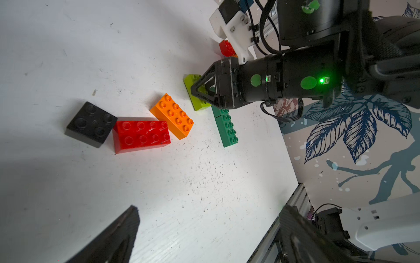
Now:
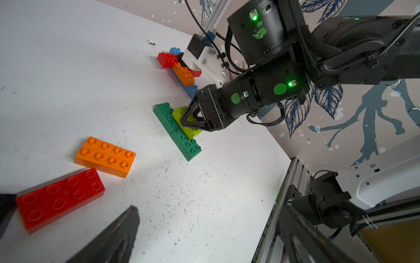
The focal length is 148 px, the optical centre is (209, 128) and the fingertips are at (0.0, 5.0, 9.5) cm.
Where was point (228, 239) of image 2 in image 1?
[240, 226]
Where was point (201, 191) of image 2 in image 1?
[228, 178]
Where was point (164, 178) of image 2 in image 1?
[205, 153]
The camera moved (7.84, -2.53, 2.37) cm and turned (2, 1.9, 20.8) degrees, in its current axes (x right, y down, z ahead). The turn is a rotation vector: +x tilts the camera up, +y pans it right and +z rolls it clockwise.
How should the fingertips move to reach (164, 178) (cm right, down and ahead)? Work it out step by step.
In image 1: (205, 153)
Lens distortion: small
With the camera's turn undone = (205, 153) rotated by (-2, -1.9, -20.8) degrees = (210, 159)
Parallax in x = 210 - 164 = 46 px
Pixels from centre = 210 - 209 = 1 px
Depth = (focal length · move right - pixels from centre · move ahead) / parallax = (148 · 7.84 - 1 · 2.37) / 46 = (1160.32 - 2.37) / 46 = 1157.95 / 46 = 25.2 cm
Right of the camera ≈ -7.6 cm
Down from the camera ≈ 8.0 cm
From the fingertips = (right, down, depth) - fingertips = (-7.6, 8.0, 25.2) - (0.0, 5.0, 9.5) = (-7.6, 3.0, 15.7) cm
If I closed now, would that point be between the fingertips? no
